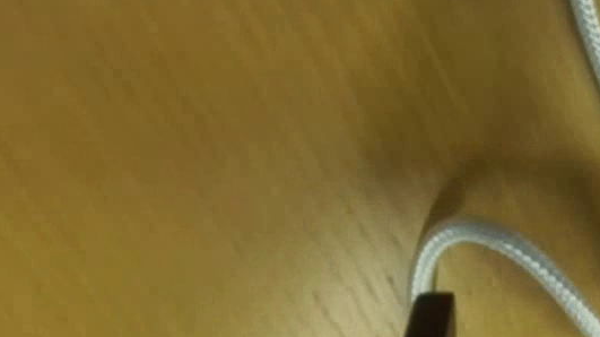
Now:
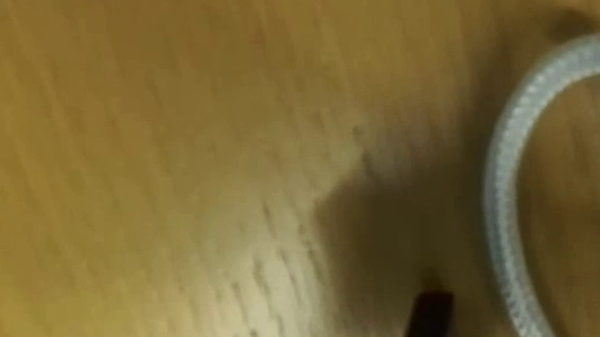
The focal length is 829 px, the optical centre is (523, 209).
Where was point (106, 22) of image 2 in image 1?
[133, 257]
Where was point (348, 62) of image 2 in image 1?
[298, 251]
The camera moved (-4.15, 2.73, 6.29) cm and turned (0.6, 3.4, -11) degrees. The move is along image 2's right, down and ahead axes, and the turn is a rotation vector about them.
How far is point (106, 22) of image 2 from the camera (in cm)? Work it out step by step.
Match in image 1: (133, 257)
Lens distortion: small
Without the rotation = (133, 257) rotated by (-0.6, -3.4, 11) degrees = (68, 185)
Disparity in y = 185 - 22 = 163 px
Pixels from centre = 185 - 209 = -24 px
Depth = (focal length × move down - pixels from centre × move ahead) / disparity = (829 × 2.73 - (-24) × 6.29) / 163 = (2263.17 - (-150.96)) / 163 = 2414.13 / 163 = 14.8 cm
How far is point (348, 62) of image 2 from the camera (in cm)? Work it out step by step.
Match in image 1: (298, 251)
Lens distortion: small
Without the rotation = (298, 251) rotated by (-0.6, -3.4, 11) degrees = (240, 211)
Disparity in y = 211 - 62 = 149 px
Pixels from centre = 211 - 209 = 2 px
Depth = (focal length × move down - pixels from centre × move ahead) / disparity = (829 × 2.73 - 2 × 6.29) / 149 = (2263.17 - 12.58) / 149 = 2250.59 / 149 = 15.1 cm
